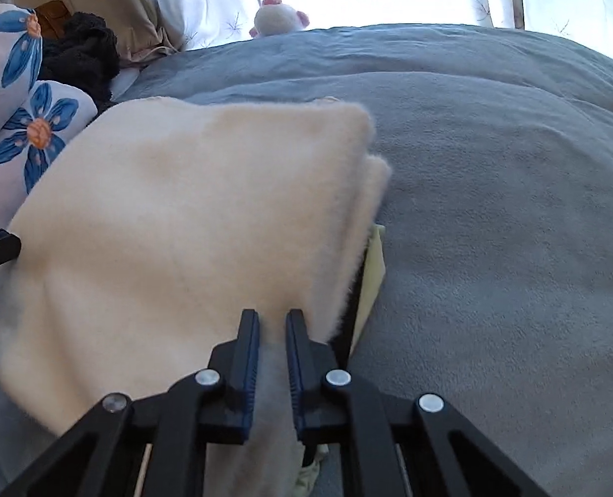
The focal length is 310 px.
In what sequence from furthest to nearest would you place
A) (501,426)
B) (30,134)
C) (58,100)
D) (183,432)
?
(58,100)
(30,134)
(501,426)
(183,432)

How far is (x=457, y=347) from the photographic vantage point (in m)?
0.164

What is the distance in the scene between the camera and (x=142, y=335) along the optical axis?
131 millimetres

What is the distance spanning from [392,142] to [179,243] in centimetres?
21.9

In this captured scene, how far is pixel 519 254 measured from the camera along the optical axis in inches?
7.35

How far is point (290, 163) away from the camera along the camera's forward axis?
17.4cm

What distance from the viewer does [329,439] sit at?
0.069 metres

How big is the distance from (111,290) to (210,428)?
0.383ft

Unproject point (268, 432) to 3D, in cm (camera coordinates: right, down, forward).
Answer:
(-1.4, 7.7, 10.9)

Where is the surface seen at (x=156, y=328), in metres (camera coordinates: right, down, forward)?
(-0.074, 0.041, 0.134)

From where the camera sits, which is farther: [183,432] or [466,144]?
[466,144]

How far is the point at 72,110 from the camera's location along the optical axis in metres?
0.459

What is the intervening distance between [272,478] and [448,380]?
11.2 centimetres

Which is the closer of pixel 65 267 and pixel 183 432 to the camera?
pixel 183 432

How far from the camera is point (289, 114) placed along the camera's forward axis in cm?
20.6

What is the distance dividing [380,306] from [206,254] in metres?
0.114

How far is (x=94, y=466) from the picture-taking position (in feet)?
0.129

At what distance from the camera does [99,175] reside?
18.8cm

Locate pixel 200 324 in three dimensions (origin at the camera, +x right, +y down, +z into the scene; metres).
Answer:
(-0.051, 0.037, 0.137)

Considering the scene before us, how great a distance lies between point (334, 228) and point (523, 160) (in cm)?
22.7

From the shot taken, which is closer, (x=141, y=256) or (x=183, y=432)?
(x=183, y=432)

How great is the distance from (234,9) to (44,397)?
41.42 inches

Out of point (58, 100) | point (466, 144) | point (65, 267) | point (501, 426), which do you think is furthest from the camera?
point (58, 100)
